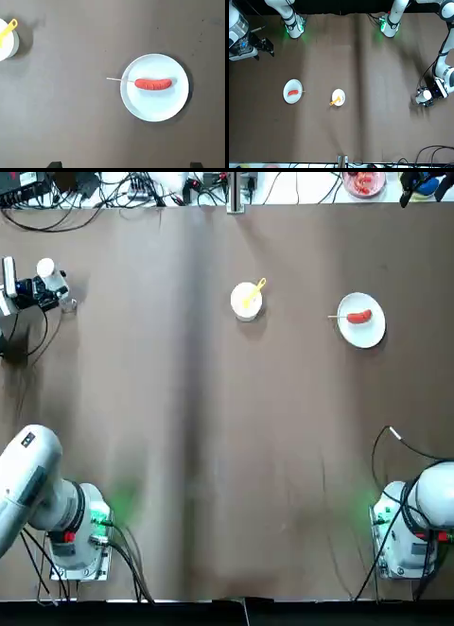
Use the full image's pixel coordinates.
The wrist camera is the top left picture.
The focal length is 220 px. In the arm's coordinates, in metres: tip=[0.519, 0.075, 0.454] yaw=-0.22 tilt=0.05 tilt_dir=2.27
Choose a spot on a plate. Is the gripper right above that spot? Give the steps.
Plate: pixel (154, 100)
Where the gripper would land: (143, 95)
Offset right in the image ≈ 0.030 m
Offset up in the image ≈ -0.015 m
Image right, in the arm's axes = (cos(yaw), sin(yaw)) = (cos(-0.22), sin(-0.22)) = (0.976, -0.218)
Image up, in the arm's axes = (-sin(yaw), cos(yaw)) = (0.218, 0.976)
Move = offset right × image right + offset up × image up = 0.030 × (0.976, -0.218) + (-0.015) × (0.218, 0.976) = (0.026, -0.021) m
New position = tip + move = (0.519, 0.075) + (0.026, -0.021) = (0.545, 0.054) m
Distance to move = √(0.026² + (-0.021)²) = 0.033 m
Lined up (within 0.02 m)? 0.033 ≥ 0.02, so no
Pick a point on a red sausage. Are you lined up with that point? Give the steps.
Red sausage: pixel (153, 84)
Where the gripper would land: (143, 95)
Offset right in the image ≈ 0.026 m
Offset up in the image ≈ 0.031 m
Image right, in the arm's axes = (cos(yaw), sin(yaw)) = (cos(-0.22), sin(-0.22)) = (0.976, -0.218)
Image up, in the arm's axes = (-sin(yaw), cos(yaw)) = (0.218, 0.976)
Move = offset right × image right + offset up × image up = 0.026 × (0.976, -0.218) + 0.031 × (0.218, 0.976) = (0.032, 0.025) m
New position = tip + move = (0.519, 0.075) + (0.032, 0.025) = (0.551, 0.100) m
Distance to move = √(0.032² + 0.025²) = 0.041 m
Lined up (within 0.02 m)? 0.041 ≥ 0.02, so no
